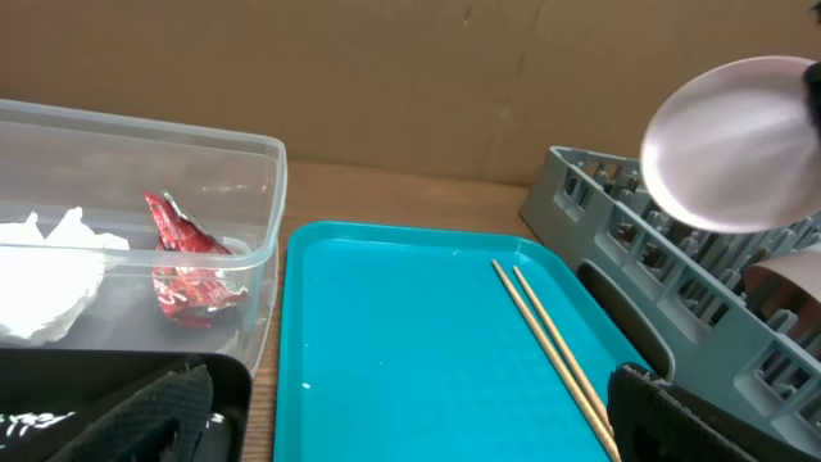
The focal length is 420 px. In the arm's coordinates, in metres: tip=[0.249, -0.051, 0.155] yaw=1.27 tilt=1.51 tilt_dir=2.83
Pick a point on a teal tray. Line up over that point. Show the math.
Teal tray: pixel (420, 380)
Spot straight below the gripper: below the image
Offset right in the image ~ 0.046 m
Offset up in the image ~ 0.146 m
Image right, in the arm's axes = (cos(yaw), sin(yaw)) = (cos(1.27), sin(1.27)) = (0.296, 0.955)
Image up, in the arm's axes = (-sin(yaw), cos(yaw)) = (-0.955, 0.296)
Move = offset right * image right + offset up * image up = 0.046 * (0.296, 0.955) + 0.146 * (-0.955, 0.296) = (-0.126, 0.087) m
Goal = tip + move = (0.249, -0.051) + (-0.126, 0.087) = (0.123, 0.036) m
Distance to move = sqrt((-0.126)**2 + 0.087**2) = 0.153 m
Lined up before moving (within 0.02 m)? 0.153 >= 0.02, so no
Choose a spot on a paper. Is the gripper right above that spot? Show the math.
Paper: pixel (49, 277)
Spot straight below the gripper: below the image
Offset right in the image ~ -0.167 m
Offset up in the image ~ 0.102 m
Image right, in the arm's axes = (cos(yaw), sin(yaw)) = (cos(1.27), sin(1.27)) = (0.296, 0.955)
Image up, in the arm's axes = (-sin(yaw), cos(yaw)) = (-0.955, 0.296)
Move = offset right * image right + offset up * image up = -0.167 * (0.296, 0.955) + 0.102 * (-0.955, 0.296) = (-0.147, -0.129) m
Goal = tip + move = (0.249, -0.051) + (-0.147, -0.129) = (0.102, -0.180) m
Distance to move = sqrt((-0.147)**2 + (-0.129)**2) = 0.196 m
Lined up (within 0.02 m)? 0.196 >= 0.02, so no
